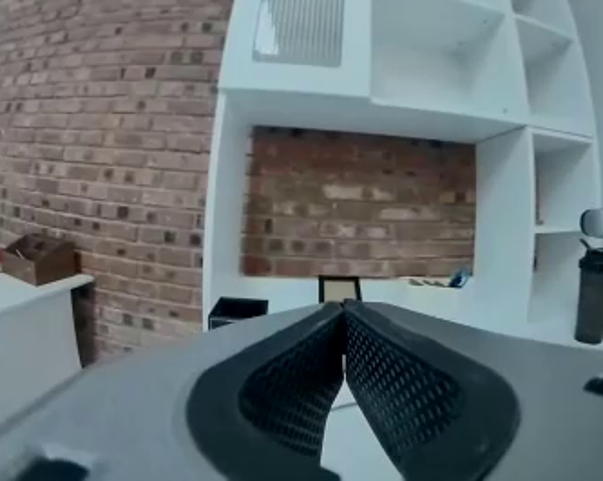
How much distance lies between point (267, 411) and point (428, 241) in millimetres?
843

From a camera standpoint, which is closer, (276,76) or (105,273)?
(276,76)

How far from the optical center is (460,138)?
0.667 m

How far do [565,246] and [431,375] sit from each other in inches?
36.74

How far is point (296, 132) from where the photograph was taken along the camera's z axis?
2.515 ft

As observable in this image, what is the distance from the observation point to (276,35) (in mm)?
441

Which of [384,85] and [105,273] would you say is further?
[105,273]

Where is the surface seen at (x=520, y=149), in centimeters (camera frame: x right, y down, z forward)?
(52.3, -19.1, 50.8)

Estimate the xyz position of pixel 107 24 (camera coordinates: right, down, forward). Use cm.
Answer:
(-75.6, -73.7, 70.4)

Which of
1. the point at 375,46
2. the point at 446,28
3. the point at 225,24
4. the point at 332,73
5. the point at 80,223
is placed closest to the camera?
the point at 332,73

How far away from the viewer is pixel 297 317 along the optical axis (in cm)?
10.7

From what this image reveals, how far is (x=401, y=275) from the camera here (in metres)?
0.832

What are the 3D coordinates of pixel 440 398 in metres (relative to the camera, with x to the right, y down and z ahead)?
(0.034, 0.043, 0.065)

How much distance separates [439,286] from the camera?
66.8 cm

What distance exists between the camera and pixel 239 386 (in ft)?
0.218

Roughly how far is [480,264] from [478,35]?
683 millimetres

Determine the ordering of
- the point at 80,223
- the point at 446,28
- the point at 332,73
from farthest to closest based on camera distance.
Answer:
the point at 80,223 → the point at 446,28 → the point at 332,73

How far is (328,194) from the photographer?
2.608 feet

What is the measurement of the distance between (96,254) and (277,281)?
61.9 cm

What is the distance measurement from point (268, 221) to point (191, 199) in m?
0.246

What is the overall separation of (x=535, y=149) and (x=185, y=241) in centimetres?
109.1

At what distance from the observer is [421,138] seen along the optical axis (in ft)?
2.326

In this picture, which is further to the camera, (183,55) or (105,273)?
(105,273)
